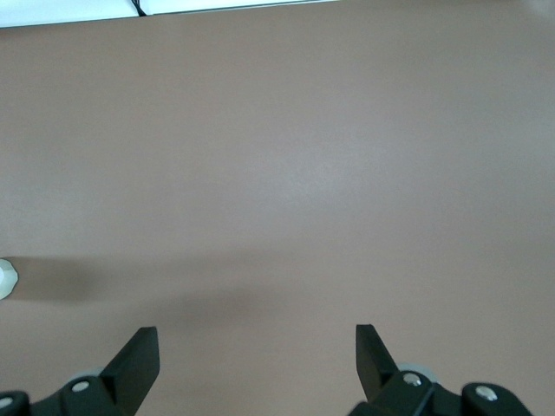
Q1. Would the spot at pixel (134,387) be farther from the viewpoint than the spot at pixel (145,123)?
A: No
B: Yes
A1. A

Q2. Would the spot at pixel (97,401) be farther from the viewpoint than the spot at pixel (295,295)?
A: Yes
B: No
A2. B

Q3. Along the viewing direction, how far away is the spot at pixel (255,147)?
A: 23.3 in
B: 13.2 in
A3. A

Q4. What distance separates the spot at pixel (256,182) from the camera?
A: 5.9 in
B: 46.4 in
C: 11.7 in
D: 23.3 in
A4. D

Q5. In this picture, how far from the camera is the spot at pixel (400,288)?
A: 13.1 in
B: 42.7 in
C: 23.6 in
A5. C

